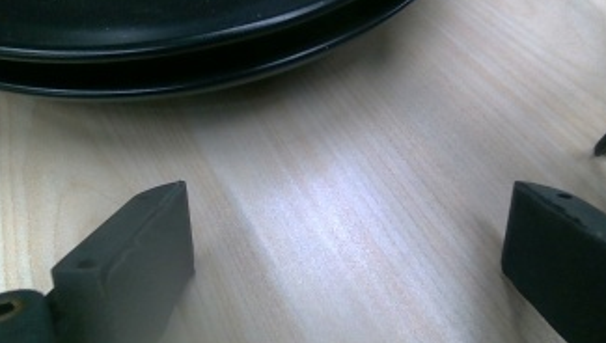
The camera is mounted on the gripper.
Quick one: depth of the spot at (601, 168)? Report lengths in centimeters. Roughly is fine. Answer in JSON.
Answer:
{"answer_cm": 11}
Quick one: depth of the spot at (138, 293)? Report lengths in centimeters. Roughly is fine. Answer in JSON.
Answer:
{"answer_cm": 7}
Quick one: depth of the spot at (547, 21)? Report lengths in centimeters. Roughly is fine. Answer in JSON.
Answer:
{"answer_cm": 14}
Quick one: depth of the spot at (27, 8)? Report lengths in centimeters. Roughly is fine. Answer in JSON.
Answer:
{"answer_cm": 11}
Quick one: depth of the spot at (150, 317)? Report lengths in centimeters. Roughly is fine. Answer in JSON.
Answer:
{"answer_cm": 7}
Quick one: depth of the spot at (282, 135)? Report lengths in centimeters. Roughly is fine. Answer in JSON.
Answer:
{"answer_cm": 12}
